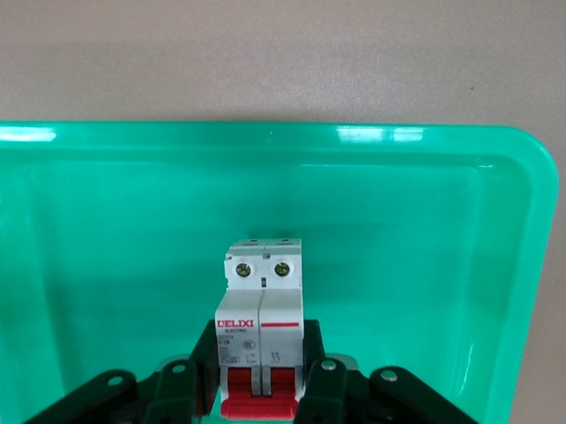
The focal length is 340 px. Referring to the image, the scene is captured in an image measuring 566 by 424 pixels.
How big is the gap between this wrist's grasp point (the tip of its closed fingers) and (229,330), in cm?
3.0

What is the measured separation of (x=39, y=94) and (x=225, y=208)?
0.412 ft

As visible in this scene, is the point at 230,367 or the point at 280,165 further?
the point at 280,165

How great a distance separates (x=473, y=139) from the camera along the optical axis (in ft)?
0.560

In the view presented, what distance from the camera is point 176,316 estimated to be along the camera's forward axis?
232 mm

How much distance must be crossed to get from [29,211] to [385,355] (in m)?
0.252

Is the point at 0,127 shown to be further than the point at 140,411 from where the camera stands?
Yes

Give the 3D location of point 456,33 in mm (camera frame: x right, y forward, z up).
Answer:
(93, 183, 98)

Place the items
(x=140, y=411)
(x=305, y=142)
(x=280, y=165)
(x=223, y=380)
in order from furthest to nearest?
(x=280, y=165) > (x=305, y=142) > (x=223, y=380) > (x=140, y=411)

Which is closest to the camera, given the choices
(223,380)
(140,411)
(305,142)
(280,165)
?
(140,411)

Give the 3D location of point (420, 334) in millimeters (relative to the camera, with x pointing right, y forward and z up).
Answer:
(92, 231, -82)

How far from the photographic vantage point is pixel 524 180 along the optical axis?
0.177m

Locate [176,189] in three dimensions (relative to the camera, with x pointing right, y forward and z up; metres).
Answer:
(-0.066, 0.209, 0.015)

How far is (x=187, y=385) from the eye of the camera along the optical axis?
0.106 m

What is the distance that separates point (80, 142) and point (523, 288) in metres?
0.253

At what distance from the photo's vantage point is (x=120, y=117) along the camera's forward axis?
0.653 feet

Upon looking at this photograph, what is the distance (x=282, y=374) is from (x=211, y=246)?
10.0 centimetres

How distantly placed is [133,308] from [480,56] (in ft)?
0.862

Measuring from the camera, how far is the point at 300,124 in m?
0.170

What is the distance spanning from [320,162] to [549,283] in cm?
16.9

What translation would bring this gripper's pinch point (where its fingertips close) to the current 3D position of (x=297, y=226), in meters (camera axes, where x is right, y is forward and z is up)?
(0.019, 0.049, 0.052)

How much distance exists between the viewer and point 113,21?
0.186 metres

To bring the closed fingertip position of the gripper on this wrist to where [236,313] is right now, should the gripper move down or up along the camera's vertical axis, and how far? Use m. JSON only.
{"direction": "up", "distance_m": 0.019}

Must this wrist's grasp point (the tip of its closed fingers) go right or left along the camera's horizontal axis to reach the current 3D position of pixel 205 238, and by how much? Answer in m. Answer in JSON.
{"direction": "left", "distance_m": 0.039}

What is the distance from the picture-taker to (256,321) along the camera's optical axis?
0.456 ft

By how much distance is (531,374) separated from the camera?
23.7 centimetres
